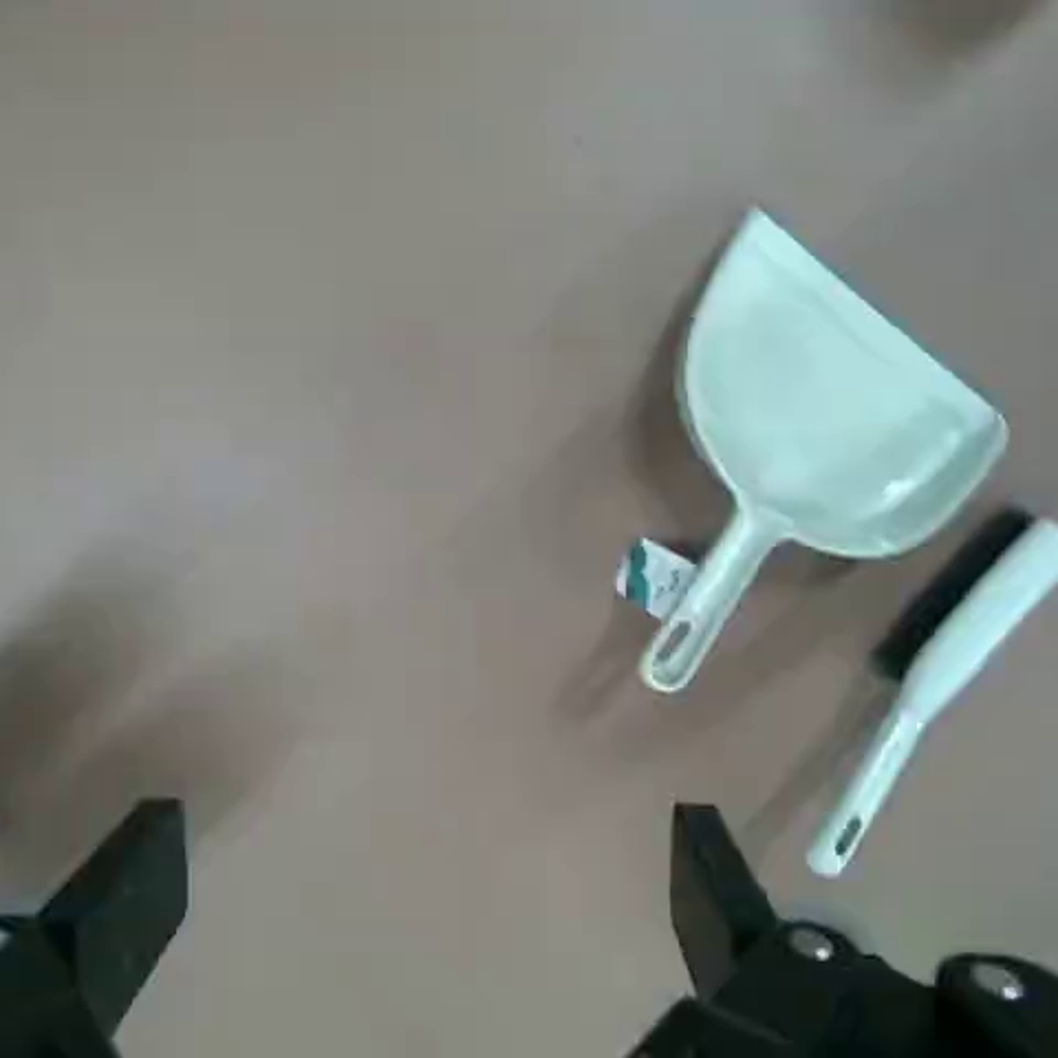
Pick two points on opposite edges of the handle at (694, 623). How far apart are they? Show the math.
Actual span ≈ 12.5 cm
Opposite edges: (653, 689), (759, 521)
Apparent span = √((759 − 653)² + (689 − 521)²) = 199 px
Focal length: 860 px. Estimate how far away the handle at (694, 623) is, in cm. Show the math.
Depth = focal length × actual span ÷ apparent span = 860 × 12.5 ÷ 199 = 54.0 cm
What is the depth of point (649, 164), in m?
0.554
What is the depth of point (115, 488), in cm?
56.7
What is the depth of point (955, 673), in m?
0.560
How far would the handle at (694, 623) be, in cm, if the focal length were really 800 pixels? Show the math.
Depth = focal length × actual span ÷ apparent span = 800 × 12.5 ÷ 199 = 50.3 cm
